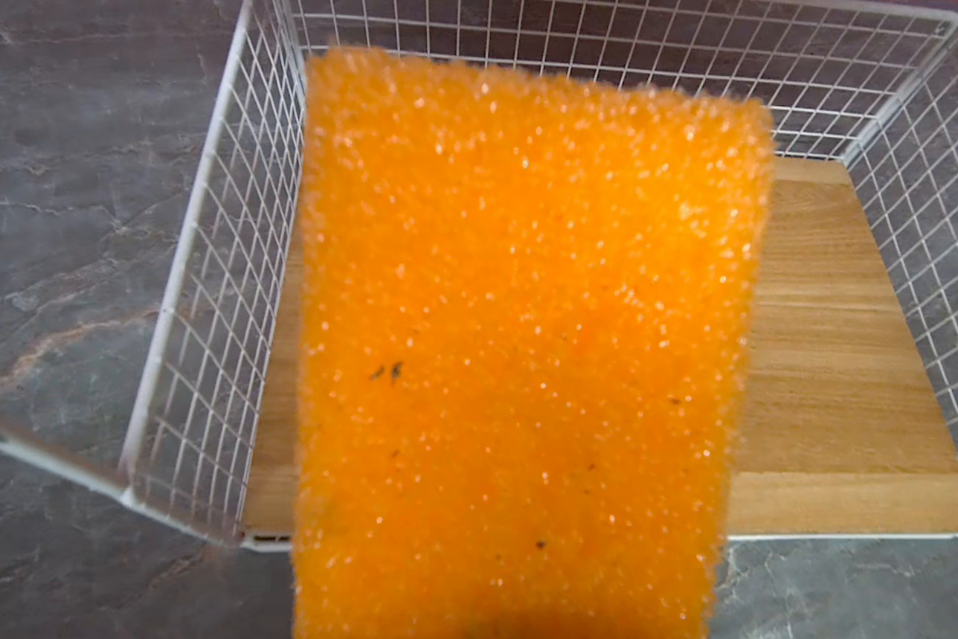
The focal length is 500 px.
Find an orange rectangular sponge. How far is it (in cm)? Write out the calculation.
Pixel: (532, 221)
Edge pixels: (299, 443), (728, 470)
Span in pixels = sqrt((728 - 299)^2 + (470 - 443)^2) = 430 px
True span: about 6.4 cm
Depth = focal length * true span / span in pixels = 500 * 6.4 / 430 = 7.4 cm
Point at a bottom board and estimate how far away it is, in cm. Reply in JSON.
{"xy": [845, 463], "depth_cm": 20.9}
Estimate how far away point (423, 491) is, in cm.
7.1
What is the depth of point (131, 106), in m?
0.261
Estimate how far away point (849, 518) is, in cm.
20.0
